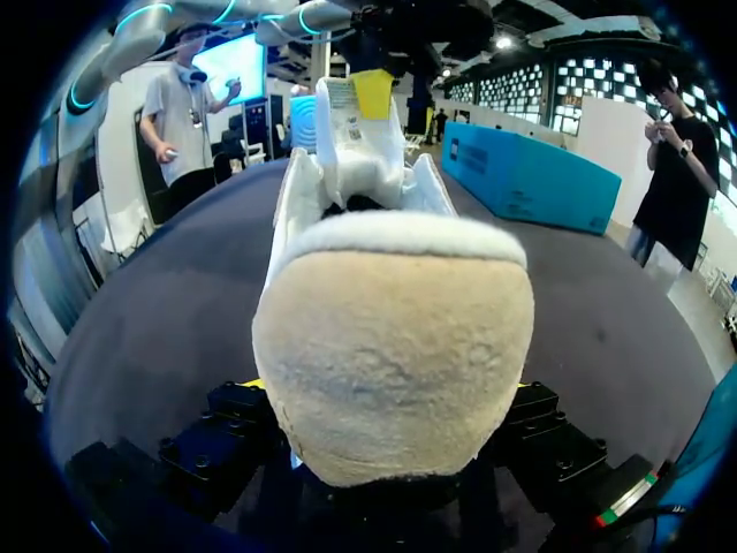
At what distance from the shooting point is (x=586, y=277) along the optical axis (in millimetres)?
230

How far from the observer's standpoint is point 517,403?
62mm

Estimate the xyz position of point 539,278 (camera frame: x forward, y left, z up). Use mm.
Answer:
(222, -165, 6)

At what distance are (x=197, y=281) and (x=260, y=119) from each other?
488.4cm

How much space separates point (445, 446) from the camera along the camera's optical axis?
51 mm

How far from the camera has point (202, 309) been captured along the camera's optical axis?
0.170m

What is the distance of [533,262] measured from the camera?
0.246 m

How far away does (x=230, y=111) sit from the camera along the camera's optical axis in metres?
2.747

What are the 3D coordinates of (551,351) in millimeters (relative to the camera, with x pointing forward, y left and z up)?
(149, -127, -53)

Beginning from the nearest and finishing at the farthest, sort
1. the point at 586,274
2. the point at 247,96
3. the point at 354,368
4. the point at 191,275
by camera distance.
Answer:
1. the point at 354,368
2. the point at 191,275
3. the point at 586,274
4. the point at 247,96

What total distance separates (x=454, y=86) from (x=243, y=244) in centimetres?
748.8

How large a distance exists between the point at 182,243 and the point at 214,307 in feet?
0.639

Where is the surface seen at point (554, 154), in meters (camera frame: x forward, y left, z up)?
(0.265, -0.260, 0.197)

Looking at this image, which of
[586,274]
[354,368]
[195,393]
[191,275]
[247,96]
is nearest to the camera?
[354,368]

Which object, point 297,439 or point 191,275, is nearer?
point 297,439

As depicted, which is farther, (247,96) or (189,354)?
(247,96)

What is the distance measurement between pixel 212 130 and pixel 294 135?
64.90 inches

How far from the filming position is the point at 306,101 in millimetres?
2285

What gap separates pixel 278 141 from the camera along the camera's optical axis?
373.8cm

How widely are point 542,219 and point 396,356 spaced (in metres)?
0.415

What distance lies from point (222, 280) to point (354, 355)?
0.220 meters

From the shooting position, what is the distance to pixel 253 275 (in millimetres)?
210

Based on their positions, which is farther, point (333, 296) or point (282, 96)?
point (282, 96)
